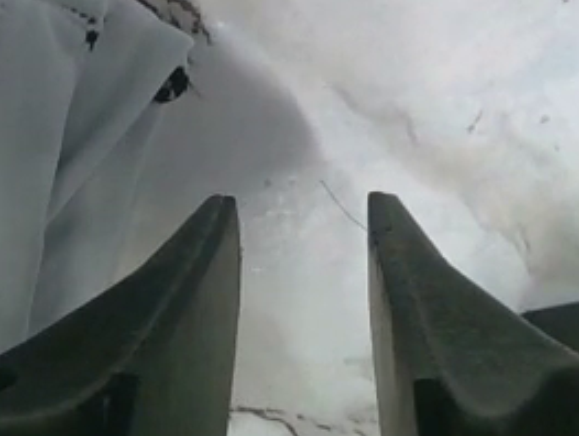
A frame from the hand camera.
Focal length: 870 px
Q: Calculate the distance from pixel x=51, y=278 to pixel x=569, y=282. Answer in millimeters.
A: About 116 millimeters apart.
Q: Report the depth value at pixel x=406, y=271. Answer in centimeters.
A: Around 10.7 centimeters.
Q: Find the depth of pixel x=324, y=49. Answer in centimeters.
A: Around 16.2 centimeters.
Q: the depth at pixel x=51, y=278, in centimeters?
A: Approximately 16.0 centimeters.
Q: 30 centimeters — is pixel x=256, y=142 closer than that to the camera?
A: Yep
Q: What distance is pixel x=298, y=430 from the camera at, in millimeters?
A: The camera is 192 millimeters from pixel x=298, y=430.
